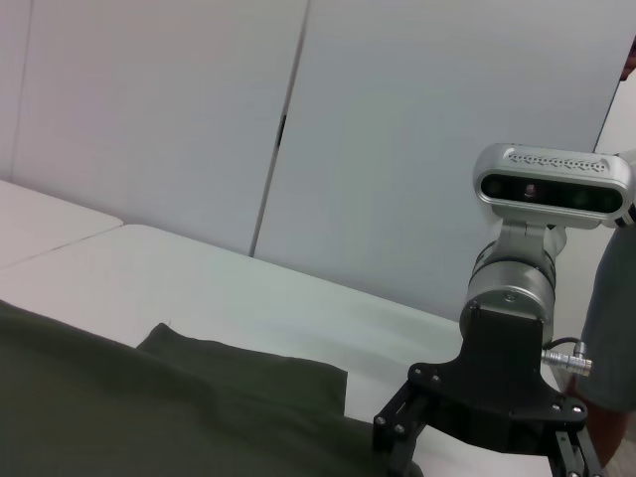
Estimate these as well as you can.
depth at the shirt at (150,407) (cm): 43.1
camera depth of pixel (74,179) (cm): 86.3
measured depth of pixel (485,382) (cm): 33.7
